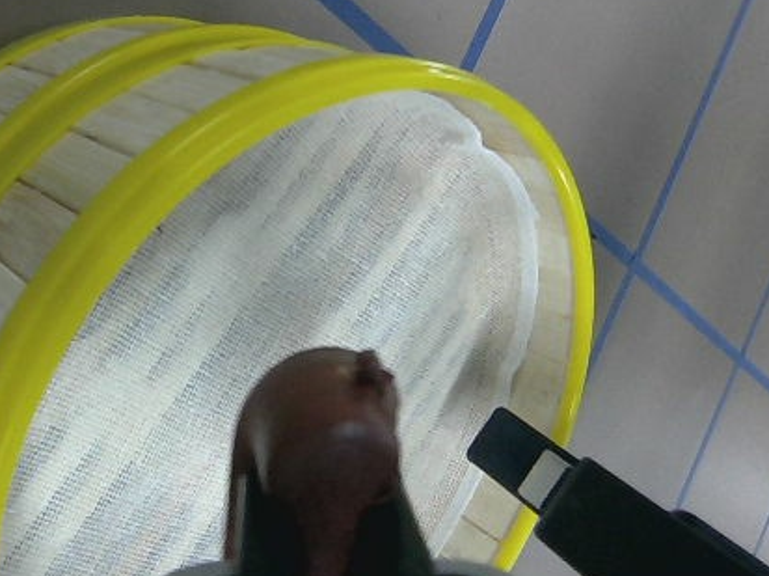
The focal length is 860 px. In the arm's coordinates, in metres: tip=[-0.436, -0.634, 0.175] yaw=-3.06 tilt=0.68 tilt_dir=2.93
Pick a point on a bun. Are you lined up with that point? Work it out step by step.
Bun: at (324, 442)
Where the gripper would land if lowered vertically: (105, 367)
Error right in the image: about -0.010 m, after correcting for the viewing angle (in raw pixels, the point is right of the landing spot)
Error up in the image: about 0.027 m, after correcting for the viewing angle (in raw pixels, the point is below the landing spot)
Image right, in the arm's axes = (cos(yaw), sin(yaw)) = (cos(-3.06), sin(-3.06)) = (-0.997, -0.082)
Image up, in the arm's axes = (-sin(yaw), cos(yaw)) = (0.082, -0.997)
Move = error right * image right + error up * image up = -0.010 * (-0.997, -0.082) + 0.027 * (0.082, -0.997) = (0.012, -0.026) m
Target = tip + move = (-0.436, -0.634) + (0.012, -0.026) = (-0.424, -0.660) m
Length of the move = sqrt(0.012^2 + (-0.026)^2) = 0.029 m
Lined up (within 0.02 m)? 0.029 >= 0.02, so no
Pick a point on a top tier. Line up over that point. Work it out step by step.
Top tier: at (120, 194)
Where the gripper would land if lowered vertically: (105, 367)
Error right in the image: about -0.010 m
Error up in the image: about 0.055 m
Image right, in the arm's axes = (cos(yaw), sin(yaw)) = (cos(-3.06), sin(-3.06)) = (-0.997, -0.082)
Image up, in the arm's axes = (-sin(yaw), cos(yaw)) = (0.082, -0.997)
Move = error right * image right + error up * image up = -0.010 * (-0.997, -0.082) + 0.055 * (0.082, -0.997) = (0.014, -0.054) m
Target = tip + move = (-0.436, -0.634) + (0.014, -0.054) = (-0.422, -0.688) m
Length of the move = sqrt(0.014^2 + (-0.054)^2) = 0.056 m
Lined up before moving (within 0.02 m)? 0.056 >= 0.02, so no
